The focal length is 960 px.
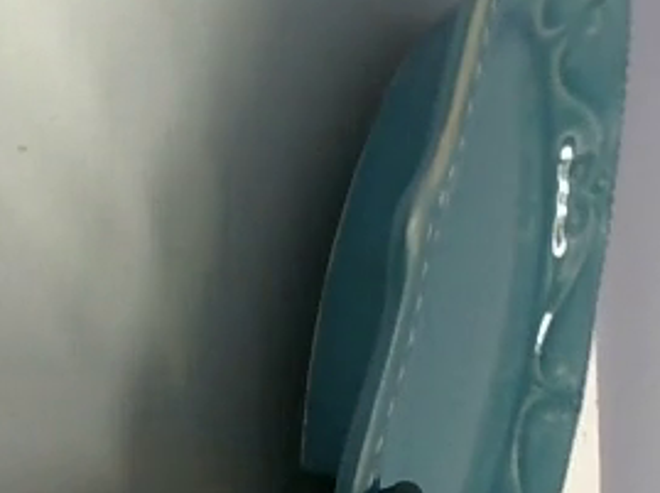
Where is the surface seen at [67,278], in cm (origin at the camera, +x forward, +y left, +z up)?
(11.4, 3.0, -0.4)

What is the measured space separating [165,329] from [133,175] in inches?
0.86

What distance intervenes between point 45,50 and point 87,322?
0.031 meters

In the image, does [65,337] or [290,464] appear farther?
[290,464]

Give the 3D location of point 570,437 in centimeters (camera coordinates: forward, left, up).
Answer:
(25.5, -6.6, -5.2)

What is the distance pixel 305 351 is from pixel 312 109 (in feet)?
0.136

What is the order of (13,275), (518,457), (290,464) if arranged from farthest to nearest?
1. (518,457)
2. (290,464)
3. (13,275)

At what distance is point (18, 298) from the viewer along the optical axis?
0.351 ft

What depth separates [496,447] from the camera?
0.236 meters

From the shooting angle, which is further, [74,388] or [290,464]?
[290,464]

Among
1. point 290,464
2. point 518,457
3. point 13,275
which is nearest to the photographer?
point 13,275

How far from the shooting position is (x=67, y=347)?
115 mm

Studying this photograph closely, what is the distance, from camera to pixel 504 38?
180 mm

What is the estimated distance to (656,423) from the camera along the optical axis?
1.560 feet

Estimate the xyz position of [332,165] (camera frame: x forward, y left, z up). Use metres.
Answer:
(0.173, -0.001, 0.014)

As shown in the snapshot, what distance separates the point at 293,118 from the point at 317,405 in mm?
47

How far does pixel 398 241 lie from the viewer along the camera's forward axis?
0.431 ft

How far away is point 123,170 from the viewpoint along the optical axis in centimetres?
12.2

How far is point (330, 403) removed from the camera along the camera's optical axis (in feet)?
0.455

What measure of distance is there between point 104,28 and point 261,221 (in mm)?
44

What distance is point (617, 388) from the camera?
1.555ft

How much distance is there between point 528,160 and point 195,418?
0.110 m
